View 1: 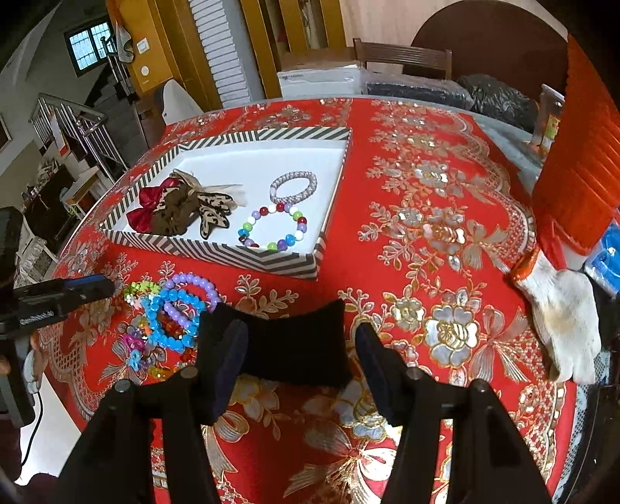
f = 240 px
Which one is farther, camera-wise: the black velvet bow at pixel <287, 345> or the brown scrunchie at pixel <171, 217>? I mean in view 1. the brown scrunchie
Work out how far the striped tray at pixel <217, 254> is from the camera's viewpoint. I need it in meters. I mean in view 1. 0.206m
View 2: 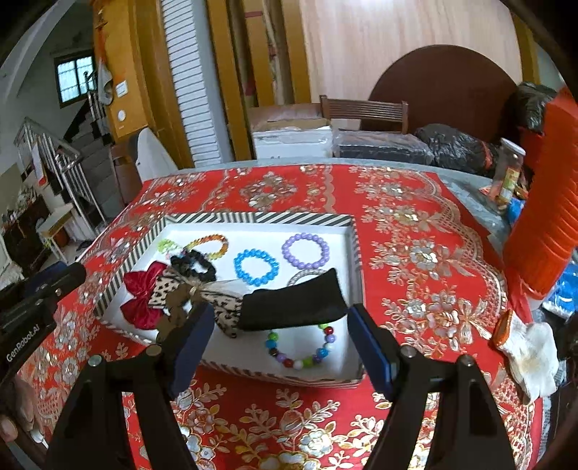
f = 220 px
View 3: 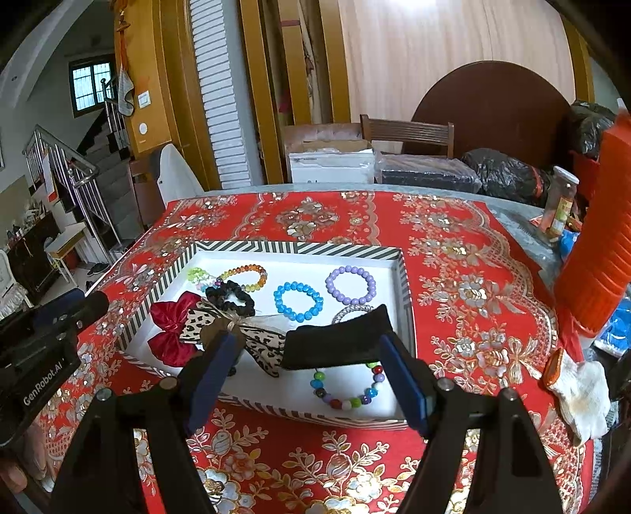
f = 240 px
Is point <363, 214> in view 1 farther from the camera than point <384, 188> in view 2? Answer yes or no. no
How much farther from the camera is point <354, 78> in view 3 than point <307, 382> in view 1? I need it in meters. 0.701m
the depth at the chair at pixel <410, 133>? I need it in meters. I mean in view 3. 0.770m
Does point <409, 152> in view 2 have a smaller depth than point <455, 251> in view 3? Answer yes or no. no
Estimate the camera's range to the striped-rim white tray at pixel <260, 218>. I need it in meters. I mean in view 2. 0.338m
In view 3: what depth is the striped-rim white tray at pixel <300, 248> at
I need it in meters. 0.347m
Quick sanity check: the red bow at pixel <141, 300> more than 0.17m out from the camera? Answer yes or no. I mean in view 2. yes
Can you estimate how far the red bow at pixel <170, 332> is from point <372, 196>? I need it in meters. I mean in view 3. 0.486m
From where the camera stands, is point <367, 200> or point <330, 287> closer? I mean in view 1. point <330, 287>
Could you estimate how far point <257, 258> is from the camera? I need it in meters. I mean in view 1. 0.191m
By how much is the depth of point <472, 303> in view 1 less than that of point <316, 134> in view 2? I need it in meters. 0.455m
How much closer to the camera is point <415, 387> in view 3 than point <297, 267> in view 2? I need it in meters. 0.215m
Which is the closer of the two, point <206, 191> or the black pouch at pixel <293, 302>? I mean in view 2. the black pouch at pixel <293, 302>
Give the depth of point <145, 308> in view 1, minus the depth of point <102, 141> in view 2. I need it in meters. -2.155m
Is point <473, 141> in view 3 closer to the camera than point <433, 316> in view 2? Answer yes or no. no
